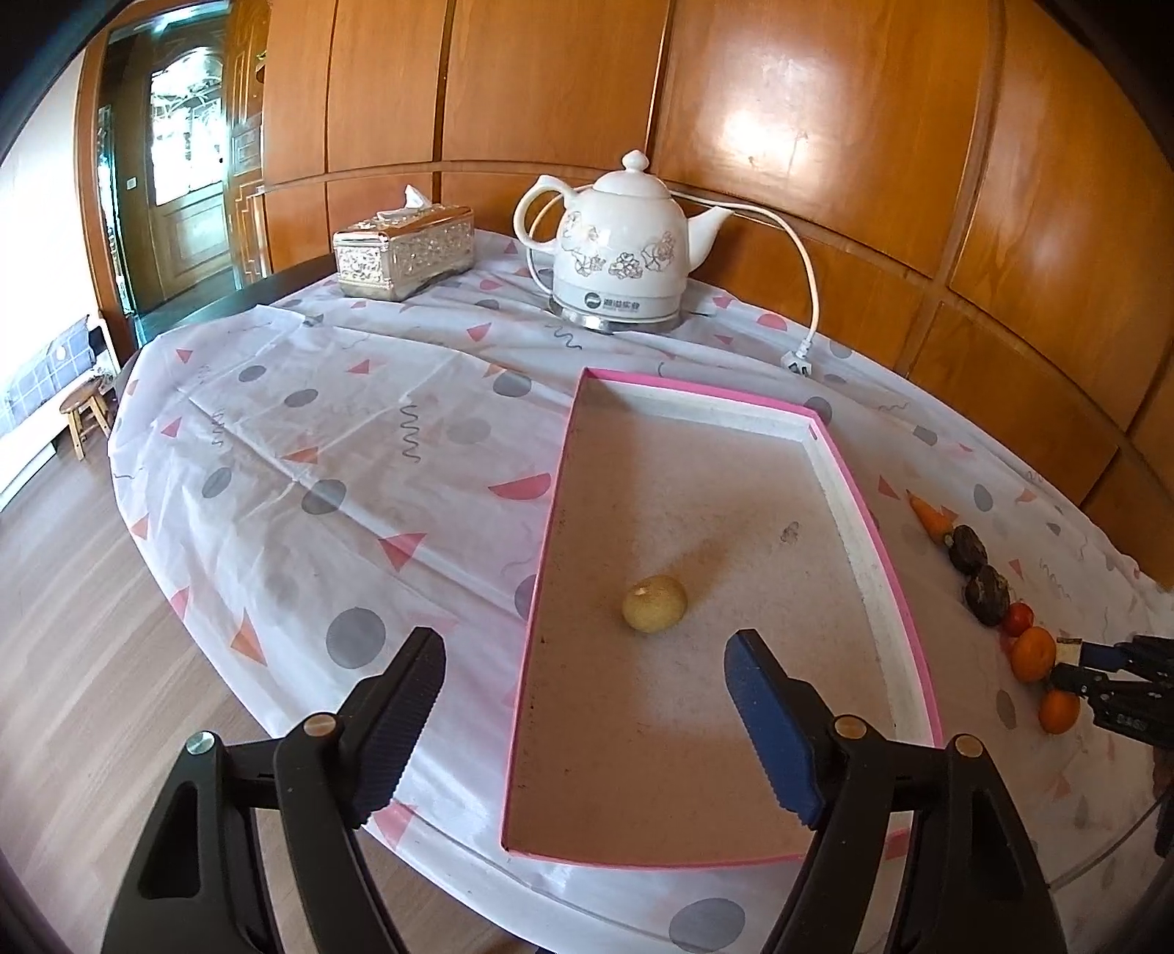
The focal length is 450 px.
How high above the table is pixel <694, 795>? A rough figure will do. about 0 inches
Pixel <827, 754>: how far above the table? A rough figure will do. about 5 inches
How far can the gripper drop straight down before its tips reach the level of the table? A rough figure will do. about 3 inches
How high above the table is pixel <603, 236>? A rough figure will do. about 4 inches
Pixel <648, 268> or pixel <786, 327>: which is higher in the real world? pixel <648, 268>
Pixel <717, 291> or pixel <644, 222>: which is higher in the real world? pixel <644, 222>
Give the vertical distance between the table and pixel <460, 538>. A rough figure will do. about 0 inches
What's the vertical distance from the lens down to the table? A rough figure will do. about 7 inches
